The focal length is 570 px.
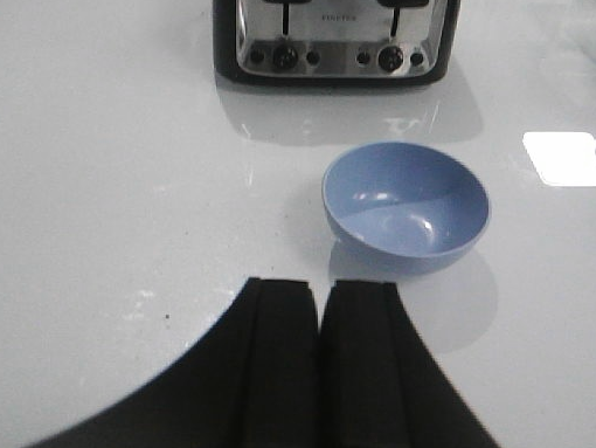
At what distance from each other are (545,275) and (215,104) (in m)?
0.372

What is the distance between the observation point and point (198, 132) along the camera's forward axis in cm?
58.6

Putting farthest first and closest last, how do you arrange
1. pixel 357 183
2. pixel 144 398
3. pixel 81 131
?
1. pixel 81 131
2. pixel 357 183
3. pixel 144 398

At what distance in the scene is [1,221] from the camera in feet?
1.620

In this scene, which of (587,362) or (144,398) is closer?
(144,398)

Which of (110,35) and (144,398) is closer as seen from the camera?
(144,398)

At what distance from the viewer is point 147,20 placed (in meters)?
0.742

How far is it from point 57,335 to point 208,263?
0.118 m

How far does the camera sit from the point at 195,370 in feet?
0.275

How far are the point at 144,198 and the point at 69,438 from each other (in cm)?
46.4

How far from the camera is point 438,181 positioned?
49.9 centimetres

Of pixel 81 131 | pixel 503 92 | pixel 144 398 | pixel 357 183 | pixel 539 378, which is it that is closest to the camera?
pixel 144 398

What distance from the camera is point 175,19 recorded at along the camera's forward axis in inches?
29.44

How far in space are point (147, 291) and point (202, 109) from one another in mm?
240

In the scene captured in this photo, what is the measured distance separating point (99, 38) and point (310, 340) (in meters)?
0.701

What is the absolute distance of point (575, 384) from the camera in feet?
1.322

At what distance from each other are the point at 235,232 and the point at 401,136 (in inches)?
8.42

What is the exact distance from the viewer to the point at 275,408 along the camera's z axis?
8.0 centimetres

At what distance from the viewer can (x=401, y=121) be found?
0.612m

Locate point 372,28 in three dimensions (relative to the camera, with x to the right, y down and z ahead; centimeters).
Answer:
(7.8, -20.7, 59.5)

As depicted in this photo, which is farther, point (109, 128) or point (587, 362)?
point (109, 128)

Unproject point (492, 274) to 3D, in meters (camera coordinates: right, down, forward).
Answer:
(0.160, 0.041, 0.469)

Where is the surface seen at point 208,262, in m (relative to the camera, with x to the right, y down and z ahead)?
(-0.072, 0.031, 0.469)
